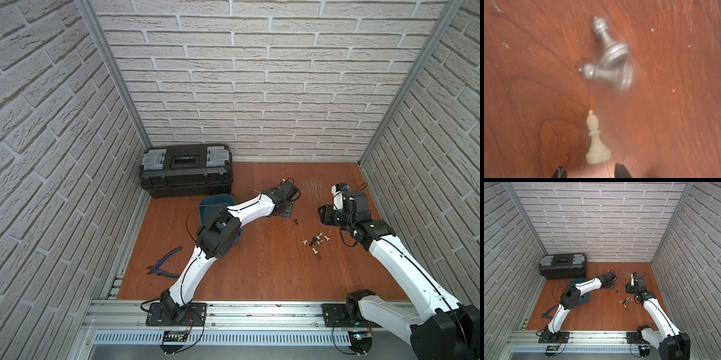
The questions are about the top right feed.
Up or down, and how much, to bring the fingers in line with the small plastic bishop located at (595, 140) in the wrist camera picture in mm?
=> 2 millimetres up
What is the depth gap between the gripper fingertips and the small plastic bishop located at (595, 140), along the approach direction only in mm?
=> 23 millimetres
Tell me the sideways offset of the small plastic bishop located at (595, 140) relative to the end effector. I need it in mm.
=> 2 millimetres to the right
